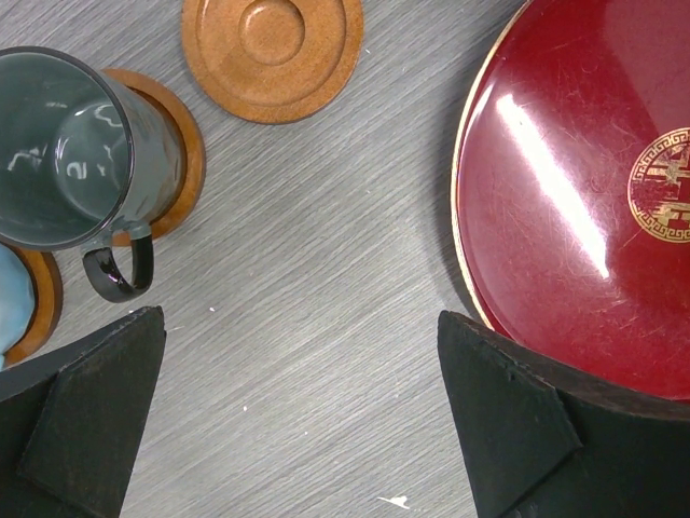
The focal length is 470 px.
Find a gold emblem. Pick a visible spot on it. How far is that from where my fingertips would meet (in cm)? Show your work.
Where the fingertips would meet: pixel (299, 318), depth ≈ 14.9 cm
Gold emblem: pixel (686, 180), depth ≈ 28.5 cm
Ahead = object depth − fingertip depth = 28.5 − 14.9 = 13.6 cm
Right of the fingertips ≈ 23.7 cm
Down from the fingertips ≈ -6.8 cm
Straight-line distance = √(ahead² + right² + down²) = √(13.6² + 23.7² + (-6.8)²) = 28.2 cm
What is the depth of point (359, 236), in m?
0.302
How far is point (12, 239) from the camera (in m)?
0.212
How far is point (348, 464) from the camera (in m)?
0.326
